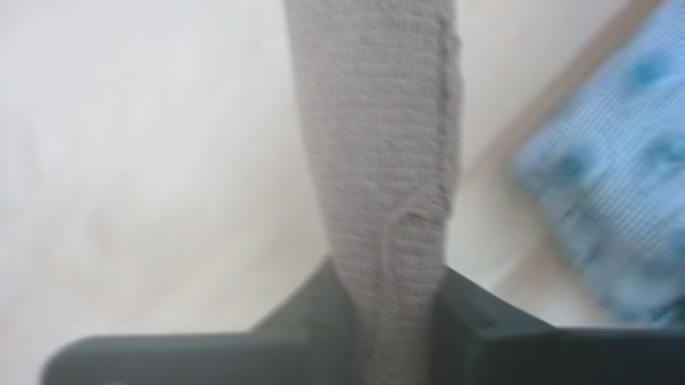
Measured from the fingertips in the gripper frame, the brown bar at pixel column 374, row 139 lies 0.00 m to the left, 0.04 m up and 0.02 m back.
